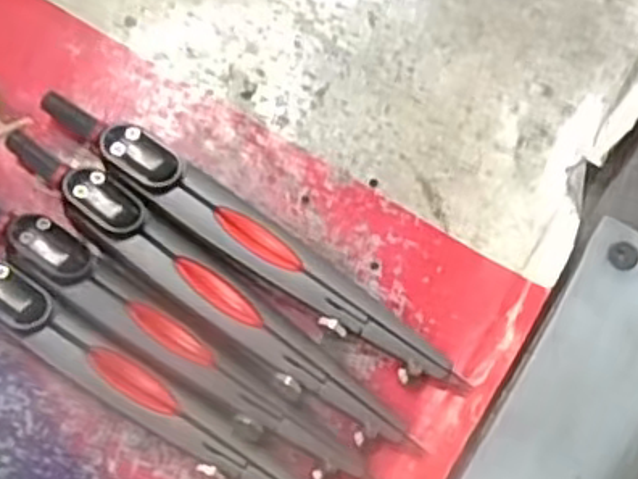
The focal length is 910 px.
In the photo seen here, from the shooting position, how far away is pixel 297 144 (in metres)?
0.249

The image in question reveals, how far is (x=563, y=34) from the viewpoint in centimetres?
25.9

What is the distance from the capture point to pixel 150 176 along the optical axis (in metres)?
0.238

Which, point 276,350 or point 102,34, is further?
point 102,34

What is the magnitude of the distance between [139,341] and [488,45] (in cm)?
12.6

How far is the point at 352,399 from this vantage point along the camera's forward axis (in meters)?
0.227

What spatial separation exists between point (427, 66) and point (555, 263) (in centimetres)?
6.6

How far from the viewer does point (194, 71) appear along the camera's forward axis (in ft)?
0.838

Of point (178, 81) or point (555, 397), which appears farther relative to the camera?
point (178, 81)

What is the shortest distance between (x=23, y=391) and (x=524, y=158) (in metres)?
0.145

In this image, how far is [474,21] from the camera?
261 millimetres

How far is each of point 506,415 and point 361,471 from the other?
0.038 metres

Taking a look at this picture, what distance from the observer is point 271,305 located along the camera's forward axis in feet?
0.766

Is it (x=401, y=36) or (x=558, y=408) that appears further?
(x=401, y=36)

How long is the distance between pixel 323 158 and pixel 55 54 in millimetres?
81

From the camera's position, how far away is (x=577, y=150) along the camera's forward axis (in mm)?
245

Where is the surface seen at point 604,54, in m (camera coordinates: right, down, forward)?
(0.080, -0.052, 0.256)

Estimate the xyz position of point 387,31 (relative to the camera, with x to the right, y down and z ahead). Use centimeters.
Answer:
(2.0, -5.9, 26.0)

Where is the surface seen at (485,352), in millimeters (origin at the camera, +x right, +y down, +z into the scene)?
(42, 29, 232)

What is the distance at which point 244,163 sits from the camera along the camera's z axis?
0.248 meters

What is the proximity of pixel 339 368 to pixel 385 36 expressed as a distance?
9.6cm
